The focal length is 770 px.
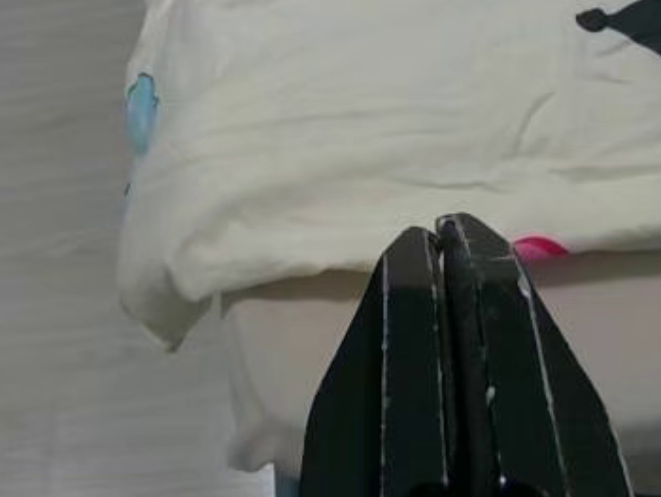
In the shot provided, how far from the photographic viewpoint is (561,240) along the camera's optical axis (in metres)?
0.40

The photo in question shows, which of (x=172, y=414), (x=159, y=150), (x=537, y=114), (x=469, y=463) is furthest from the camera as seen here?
(x=172, y=414)

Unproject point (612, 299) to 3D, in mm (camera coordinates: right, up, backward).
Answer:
(147, -27, -401)

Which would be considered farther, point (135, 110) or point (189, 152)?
point (135, 110)

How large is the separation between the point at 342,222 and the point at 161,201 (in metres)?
0.12

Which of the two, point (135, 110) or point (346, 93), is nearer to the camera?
point (346, 93)

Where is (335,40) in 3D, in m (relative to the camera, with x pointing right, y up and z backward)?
(0.003, 0.126, -0.467)

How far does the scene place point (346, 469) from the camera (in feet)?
0.23

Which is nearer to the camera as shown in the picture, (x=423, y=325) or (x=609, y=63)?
(x=423, y=325)

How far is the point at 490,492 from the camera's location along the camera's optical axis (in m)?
0.07

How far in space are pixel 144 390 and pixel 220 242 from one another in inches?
20.06

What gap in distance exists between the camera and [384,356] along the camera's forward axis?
3.12 inches

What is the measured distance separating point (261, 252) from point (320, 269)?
3.5 centimetres

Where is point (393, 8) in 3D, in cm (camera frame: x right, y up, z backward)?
(3.9, 14.7, -46.7)

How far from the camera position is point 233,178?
45.2 cm

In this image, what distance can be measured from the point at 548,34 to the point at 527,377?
0.40 metres

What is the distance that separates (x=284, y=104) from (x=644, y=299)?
9.02 inches

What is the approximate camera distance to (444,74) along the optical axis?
17.41 inches

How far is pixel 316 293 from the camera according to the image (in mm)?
434

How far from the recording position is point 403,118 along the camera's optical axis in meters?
0.44

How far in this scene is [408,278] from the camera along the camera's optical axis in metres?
0.09

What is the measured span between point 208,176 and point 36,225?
23.88 inches

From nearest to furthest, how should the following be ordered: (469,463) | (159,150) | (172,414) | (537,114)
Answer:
(469,463) → (537,114) → (159,150) → (172,414)
